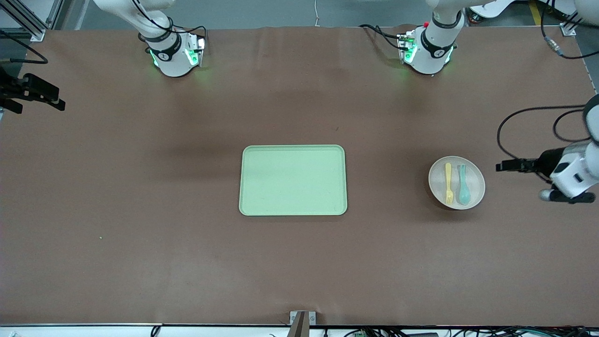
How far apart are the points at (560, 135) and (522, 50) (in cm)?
41.2
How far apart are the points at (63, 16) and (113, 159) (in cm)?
220.3
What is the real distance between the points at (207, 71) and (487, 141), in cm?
116.3
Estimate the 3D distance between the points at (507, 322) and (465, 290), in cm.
14.0
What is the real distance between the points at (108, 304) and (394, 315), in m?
0.913
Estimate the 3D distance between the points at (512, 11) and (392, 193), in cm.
238.4
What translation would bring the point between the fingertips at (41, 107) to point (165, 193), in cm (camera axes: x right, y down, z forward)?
6.7, 22.0, 46.3
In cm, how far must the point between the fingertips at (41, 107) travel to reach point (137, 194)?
51.8
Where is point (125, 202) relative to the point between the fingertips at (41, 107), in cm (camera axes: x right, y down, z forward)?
-7.5, 25.3, 45.3
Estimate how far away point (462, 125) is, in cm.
120.0
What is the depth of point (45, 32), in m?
1.397
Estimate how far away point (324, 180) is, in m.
1.124
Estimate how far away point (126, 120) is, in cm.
123.5
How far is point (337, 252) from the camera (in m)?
1.039
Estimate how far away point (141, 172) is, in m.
1.158
